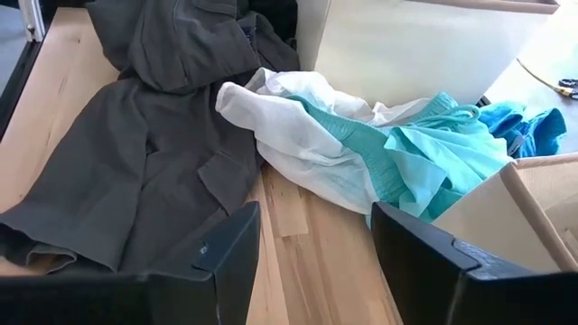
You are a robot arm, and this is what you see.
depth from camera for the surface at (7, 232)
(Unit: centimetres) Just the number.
28.3

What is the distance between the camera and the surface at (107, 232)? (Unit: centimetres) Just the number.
29.6

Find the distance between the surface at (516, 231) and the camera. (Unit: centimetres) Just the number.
17.9

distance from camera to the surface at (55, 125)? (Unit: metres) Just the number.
0.394

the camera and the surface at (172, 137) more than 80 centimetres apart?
No.

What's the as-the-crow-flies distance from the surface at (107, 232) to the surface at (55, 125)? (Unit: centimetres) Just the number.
20.6

